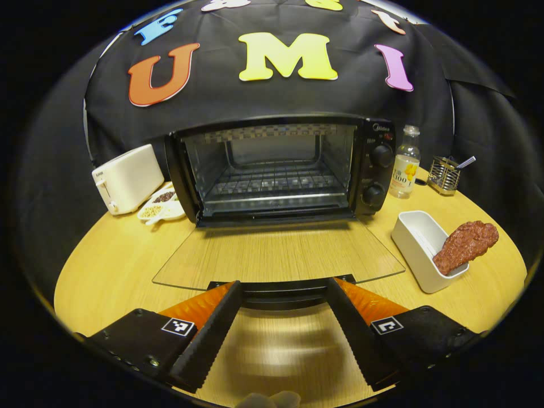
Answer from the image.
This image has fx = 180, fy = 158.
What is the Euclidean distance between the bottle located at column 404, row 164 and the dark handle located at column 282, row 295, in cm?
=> Around 35.2 cm, point to point.
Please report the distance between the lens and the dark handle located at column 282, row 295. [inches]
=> 5.5 in from the camera.
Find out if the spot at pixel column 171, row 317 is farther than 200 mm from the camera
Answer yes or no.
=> no
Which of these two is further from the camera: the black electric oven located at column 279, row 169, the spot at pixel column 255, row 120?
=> The black electric oven located at column 279, row 169 is further.
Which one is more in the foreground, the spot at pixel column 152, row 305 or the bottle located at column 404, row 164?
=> It looks like the spot at pixel column 152, row 305 is nearer.
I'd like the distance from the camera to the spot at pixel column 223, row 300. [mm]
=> I'd say 106 mm.
